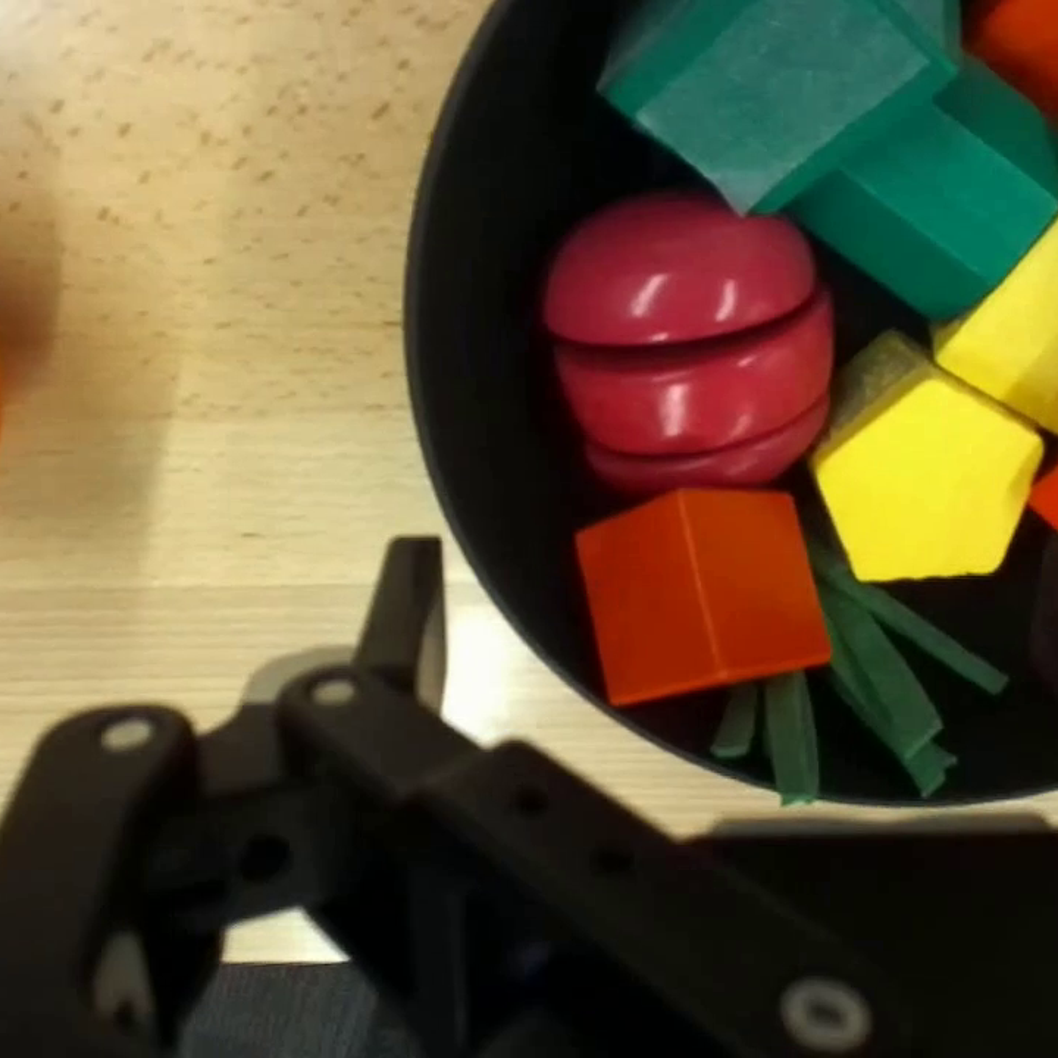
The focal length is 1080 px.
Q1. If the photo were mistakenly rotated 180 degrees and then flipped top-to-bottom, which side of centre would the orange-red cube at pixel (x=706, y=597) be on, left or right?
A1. Left.

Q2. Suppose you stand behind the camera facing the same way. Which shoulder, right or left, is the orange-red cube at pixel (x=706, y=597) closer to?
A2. Right.

